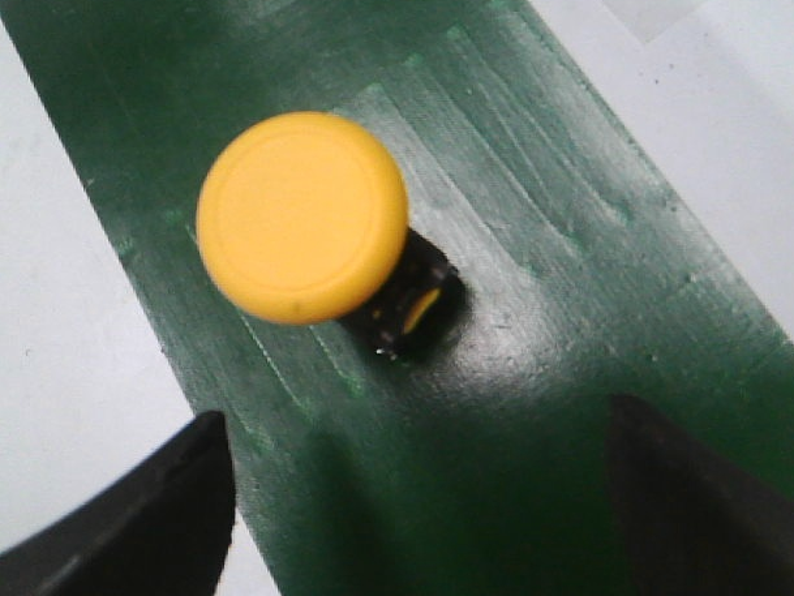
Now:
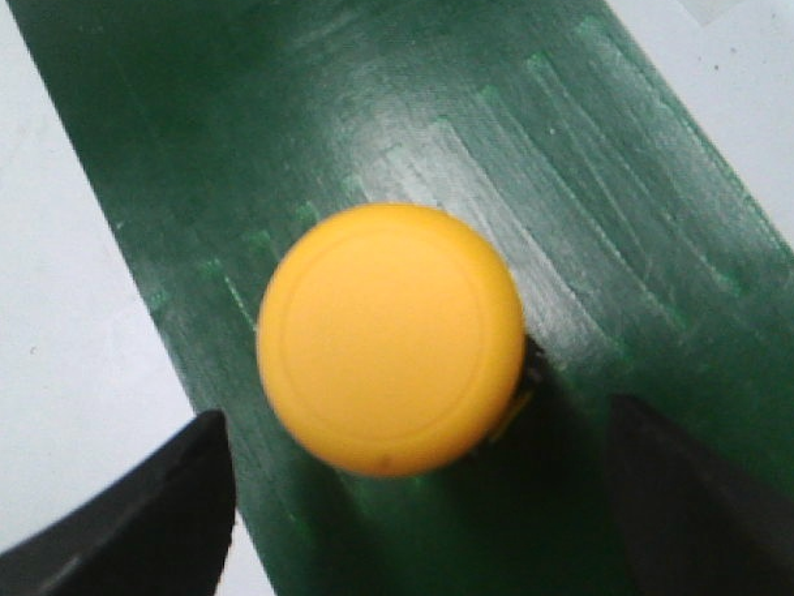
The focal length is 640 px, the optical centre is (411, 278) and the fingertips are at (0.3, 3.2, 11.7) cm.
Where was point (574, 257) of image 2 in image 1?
[489, 198]
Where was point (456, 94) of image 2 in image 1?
[387, 62]
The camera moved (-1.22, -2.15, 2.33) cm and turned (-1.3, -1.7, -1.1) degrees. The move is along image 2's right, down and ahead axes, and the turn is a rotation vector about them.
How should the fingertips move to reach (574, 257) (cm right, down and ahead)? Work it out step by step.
In image 1: (489, 198)
Lens distortion: small
Without the rotation = (489, 198) rotated by (1.3, 1.7, 1.1) degrees = (510, 185)
Shift in y = 185 - 257 = -72 px
Pixels from centre = 185 - 278 = -93 px
Depth = (focal length · move down - pixels from centre · move ahead) / shift = (640 · (-2.15) - (-93) · 2.33) / (-72) = (-1376 - (-216.69)) / (-72) = -1159.31 / (-72) = 16.1 cm
Right of the camera = (x - centre x) · depth / focal length = (574 - 411) · 16.1 / 640 = 4.1 cm
Down from the camera = (y - centre y) · depth / focal length = (257 - 278) · 16.1 / 640 = -0.5 cm
Offset = (right, down, depth) - fingertips = (4.1, -0.5, 16.1) - (0.3, 3.2, 11.7) = (3.8, -3.7, 4.4) cm
Between the fingers? no
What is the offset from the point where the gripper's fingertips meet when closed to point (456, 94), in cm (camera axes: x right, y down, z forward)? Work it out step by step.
In image 1: (387, 62)
Lens distortion: small
Without the rotation = (387, 62) rotated by (1.3, 1.7, 1.1) degrees = (410, 46)
Shift in y = 46 - 94 = -48 px
Pixels from centre = 46 - 278 = -232 px
Depth = (focal length · move down - pixels from centre · move ahead) / shift = (640 · (-2.15) - (-232) · 2.33) / (-48) = (-1376 - (-540.56)) / (-48) = -835.44 / (-48) = 17.4 cm
Right of the camera = (x - centre x) · depth / focal length = (456 - 411) · 17.4 / 640 = 1.2 cm
Down from the camera = (y - centre y) · depth / focal length = (94 - 278) · 17.4 / 640 = -5.0 cm
Offset = (right, down, depth) - fingertips = (1.2, -5.0, 17.4) - (0.3, 3.2, 11.7) = (0.9, -8.2, 5.7) cm
Between the fingers? no
